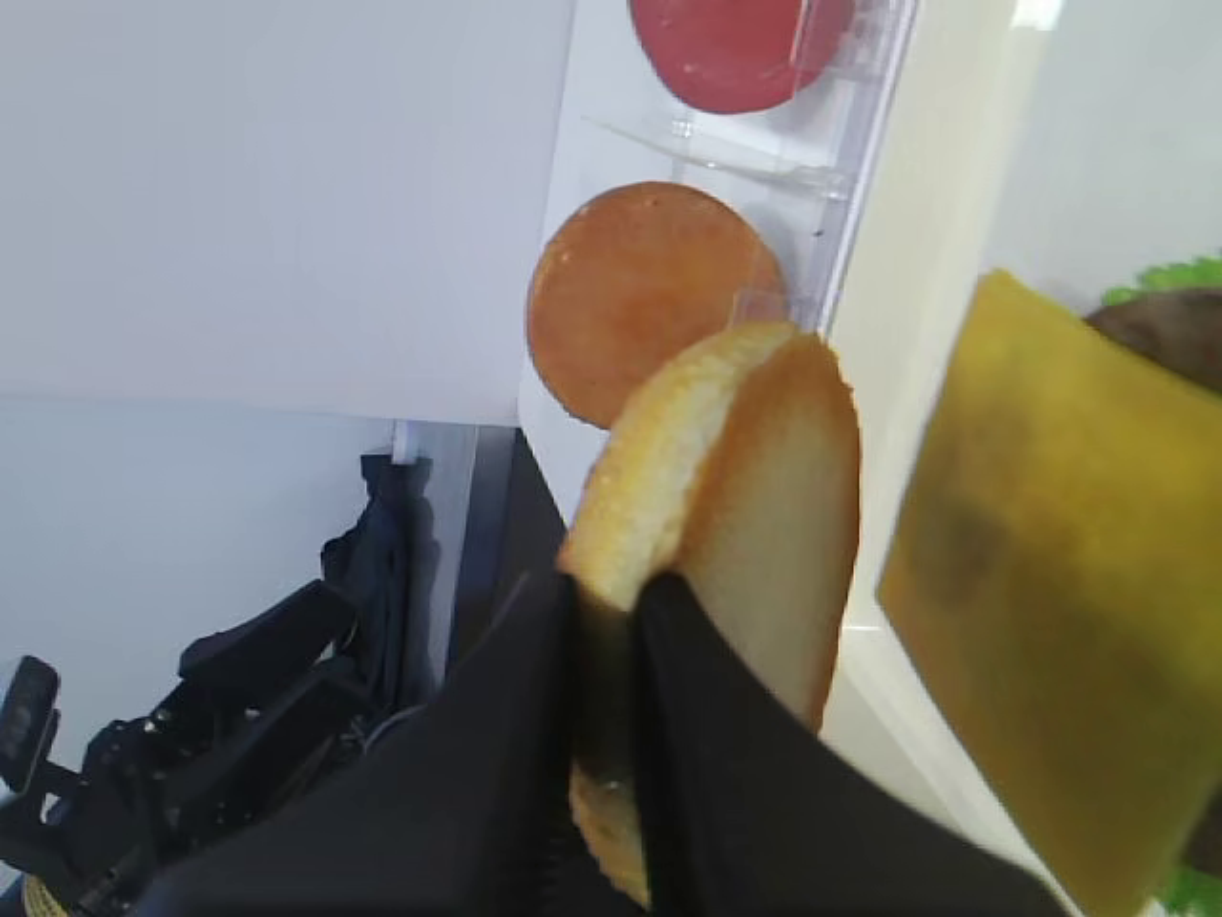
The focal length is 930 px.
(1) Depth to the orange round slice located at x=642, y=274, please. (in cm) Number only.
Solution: 32.8
